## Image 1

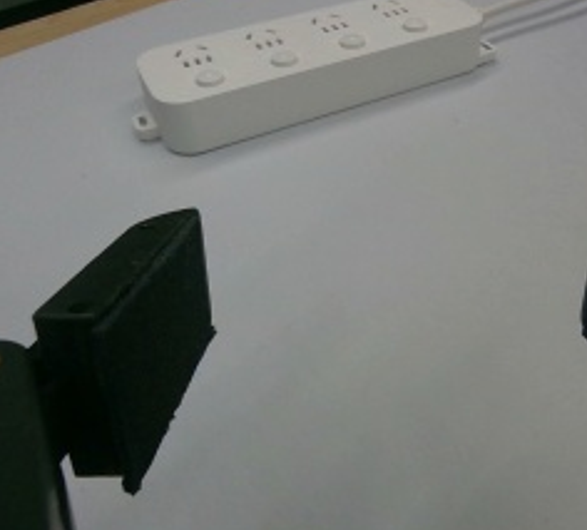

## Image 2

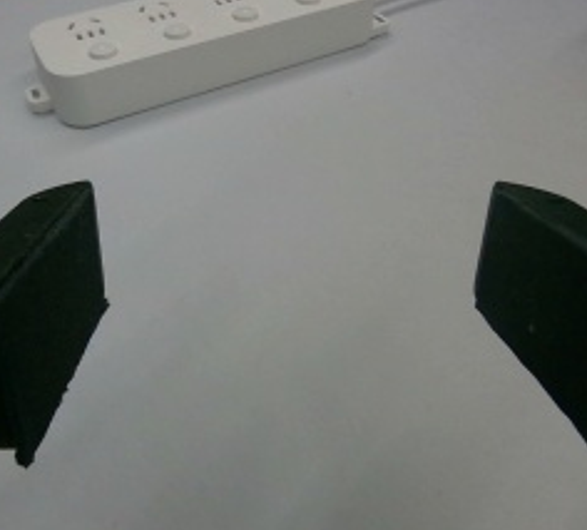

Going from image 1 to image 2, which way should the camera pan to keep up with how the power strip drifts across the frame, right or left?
left
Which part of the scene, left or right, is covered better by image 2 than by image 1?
right
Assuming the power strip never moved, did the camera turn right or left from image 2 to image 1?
left
